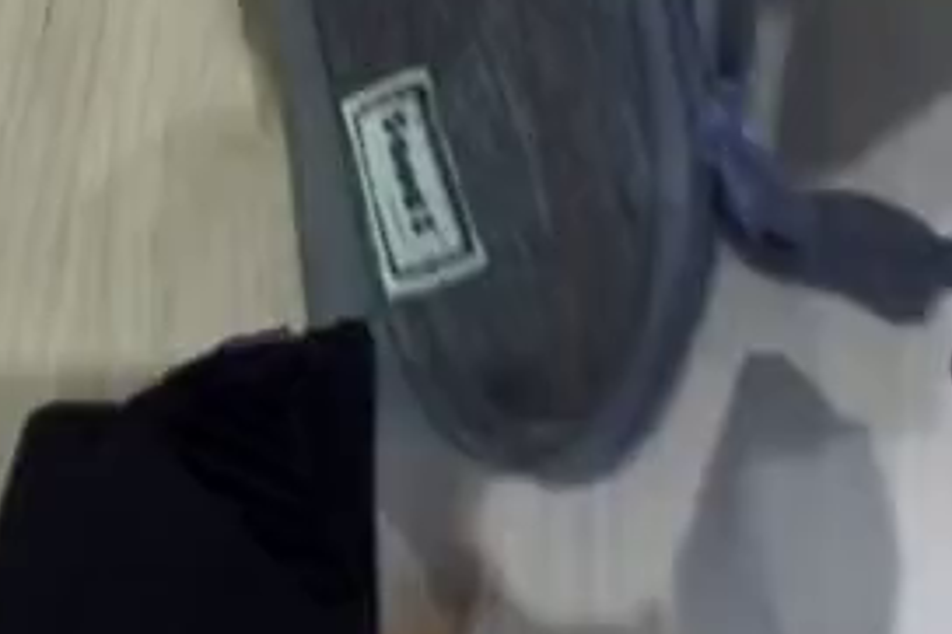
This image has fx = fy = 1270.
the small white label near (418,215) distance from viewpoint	22 centimeters
